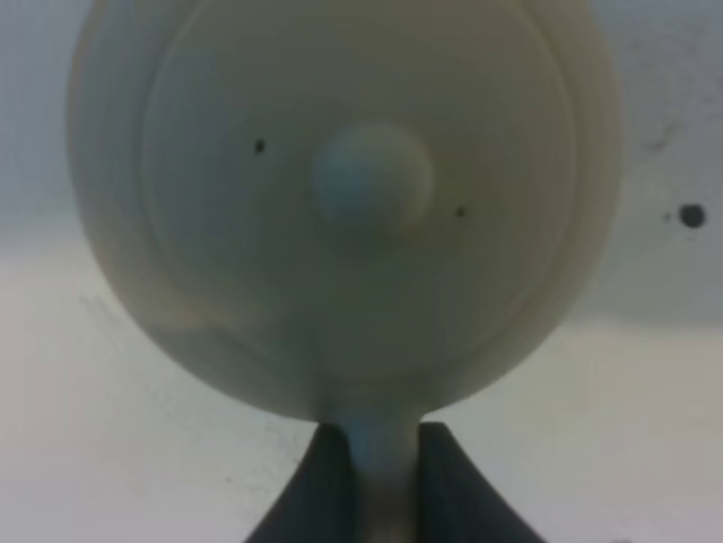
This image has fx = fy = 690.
The 3D distance between the spot at (717, 449) and the spot at (589, 278) comes to 0.065 m.
The estimated depth of the spot at (589, 278) from the camera is 0.169 m.
The distance from the camera to the spot at (180, 445) exceeds that to the spot at (697, 195) by 0.038 m.
Measured from the camera, the spot at (717, 449) is 0.189 m away.
The spot at (693, 420) appears at a camera distance of 0.186 m.
The 3D distance between the spot at (516, 380) and the spot at (180, 445) comes to 0.098 m.
